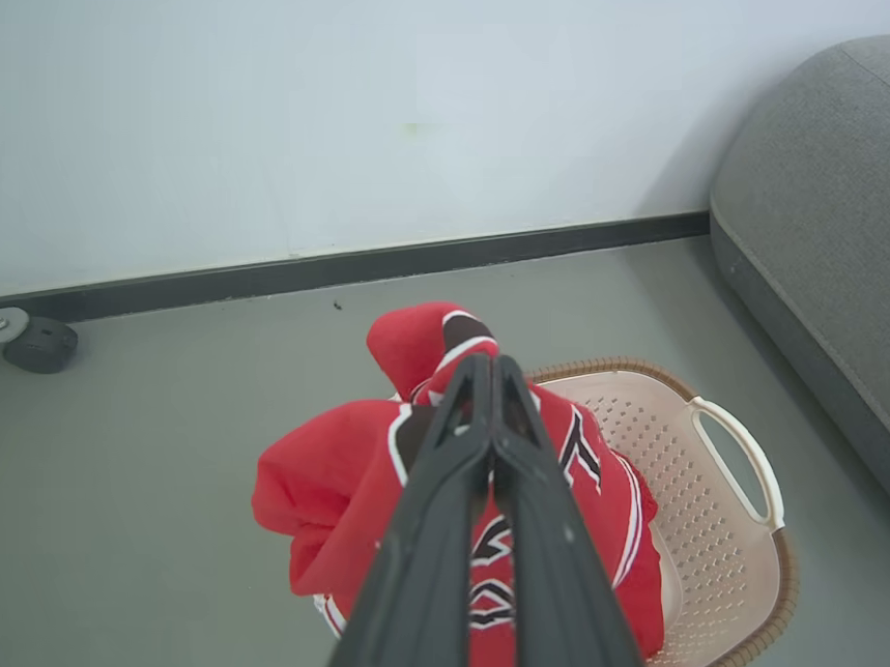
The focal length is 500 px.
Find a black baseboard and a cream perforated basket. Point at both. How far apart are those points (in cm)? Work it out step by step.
Black baseboard: pixel (176, 290), depth: about 54.7 cm
Cream perforated basket: pixel (728, 567), depth: about 38.9 cm
Gap in the image plane: about 59.1 cm
Depth gap = 54.7 - 38.9 = 15.8 cm
Distance = sqrt(gap in the image plane^2 + depth gap^2) = sqrt(59.1^2 + 15.8^2) = 61.2 cm
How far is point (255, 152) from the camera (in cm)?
46.0
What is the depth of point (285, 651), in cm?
38.9
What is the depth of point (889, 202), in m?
0.42
